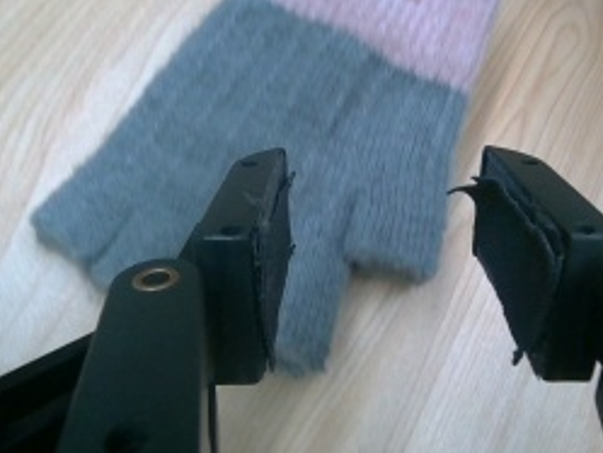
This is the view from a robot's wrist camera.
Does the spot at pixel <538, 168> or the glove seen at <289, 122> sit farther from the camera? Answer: The glove seen at <289, 122>
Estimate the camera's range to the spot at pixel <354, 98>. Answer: 16.6 centimetres
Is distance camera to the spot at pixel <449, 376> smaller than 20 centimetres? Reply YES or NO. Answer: YES
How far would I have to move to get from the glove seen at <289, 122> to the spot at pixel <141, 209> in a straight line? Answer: 5.3 centimetres
